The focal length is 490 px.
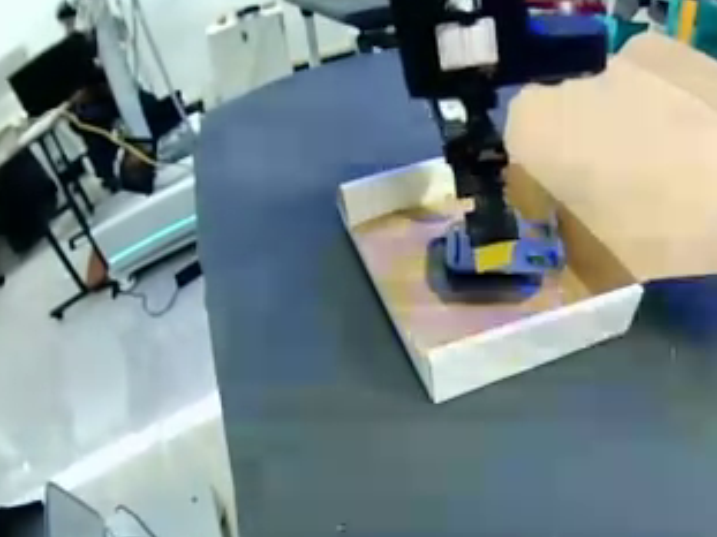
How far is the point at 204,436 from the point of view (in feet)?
3.898

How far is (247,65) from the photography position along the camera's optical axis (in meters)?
2.738

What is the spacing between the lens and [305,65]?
3211 mm

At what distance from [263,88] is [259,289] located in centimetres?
54.0

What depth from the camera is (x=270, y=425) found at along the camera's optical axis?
11.17 inches

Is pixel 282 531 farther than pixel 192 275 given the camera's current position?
No

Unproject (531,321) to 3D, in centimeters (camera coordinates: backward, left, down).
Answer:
(-25.5, -9.6, 2.8)

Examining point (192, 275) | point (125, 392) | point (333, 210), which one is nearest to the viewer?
point (333, 210)

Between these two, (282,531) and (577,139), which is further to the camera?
(577,139)

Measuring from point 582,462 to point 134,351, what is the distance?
62.18 inches

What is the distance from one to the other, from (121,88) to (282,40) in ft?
4.241

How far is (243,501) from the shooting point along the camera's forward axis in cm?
24.9

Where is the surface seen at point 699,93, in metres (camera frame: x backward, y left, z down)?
(-0.283, -0.239, -0.151)

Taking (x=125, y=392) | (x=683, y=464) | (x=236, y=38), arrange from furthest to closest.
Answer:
(x=236, y=38)
(x=125, y=392)
(x=683, y=464)

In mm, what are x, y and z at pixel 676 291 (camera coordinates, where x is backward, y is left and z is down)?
(-301, -231, 7)

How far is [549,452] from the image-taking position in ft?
0.758

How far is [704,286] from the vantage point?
30.0 cm

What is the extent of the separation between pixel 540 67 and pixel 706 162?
0.142m

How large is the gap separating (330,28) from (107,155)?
1.857 meters

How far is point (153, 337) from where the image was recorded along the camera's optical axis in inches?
60.85

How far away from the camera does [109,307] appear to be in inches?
69.08

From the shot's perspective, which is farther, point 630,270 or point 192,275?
point 192,275

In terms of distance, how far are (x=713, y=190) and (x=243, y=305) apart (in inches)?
13.55
